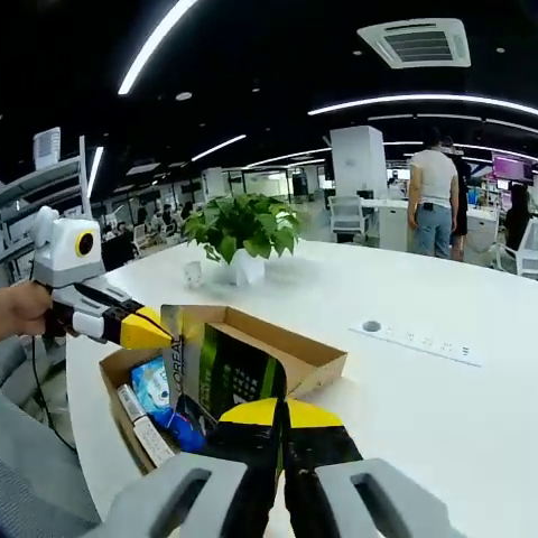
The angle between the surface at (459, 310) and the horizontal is 0 deg.
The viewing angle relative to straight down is 71 deg.
